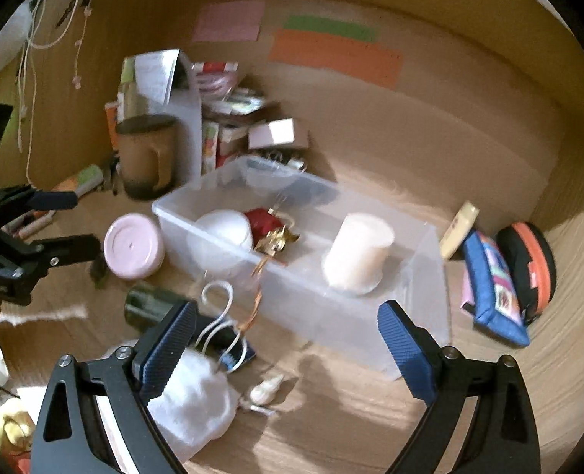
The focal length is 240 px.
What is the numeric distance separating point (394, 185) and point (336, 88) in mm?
180

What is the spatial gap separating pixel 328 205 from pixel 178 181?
24.7 centimetres

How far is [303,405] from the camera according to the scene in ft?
0.480

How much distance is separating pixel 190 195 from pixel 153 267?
0.081 meters

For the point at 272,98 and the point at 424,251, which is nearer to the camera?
the point at 424,251

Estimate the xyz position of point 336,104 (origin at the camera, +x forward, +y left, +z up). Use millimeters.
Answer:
(321, -70, 205)

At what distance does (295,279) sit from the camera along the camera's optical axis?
0.496ft

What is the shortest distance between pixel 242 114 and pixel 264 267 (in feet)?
0.776

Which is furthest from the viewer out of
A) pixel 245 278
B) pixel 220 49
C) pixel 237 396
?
pixel 220 49

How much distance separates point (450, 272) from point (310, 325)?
271 mm

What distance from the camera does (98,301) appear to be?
167 mm

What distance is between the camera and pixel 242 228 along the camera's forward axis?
0.740 ft

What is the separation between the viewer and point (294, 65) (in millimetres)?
306

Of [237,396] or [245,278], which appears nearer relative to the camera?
[237,396]

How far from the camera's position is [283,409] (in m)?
0.142

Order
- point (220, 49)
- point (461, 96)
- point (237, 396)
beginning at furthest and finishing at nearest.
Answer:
point (220, 49) > point (461, 96) > point (237, 396)

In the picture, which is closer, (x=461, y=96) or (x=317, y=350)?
(x=317, y=350)

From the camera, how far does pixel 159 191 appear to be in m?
0.304

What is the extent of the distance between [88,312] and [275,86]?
0.407m

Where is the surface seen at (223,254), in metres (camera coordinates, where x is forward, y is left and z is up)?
(0.170, 0.051, -0.013)

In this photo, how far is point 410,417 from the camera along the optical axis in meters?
0.141

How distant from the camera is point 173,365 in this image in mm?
75

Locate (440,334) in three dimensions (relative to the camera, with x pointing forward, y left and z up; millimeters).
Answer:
(128, -101, -66)
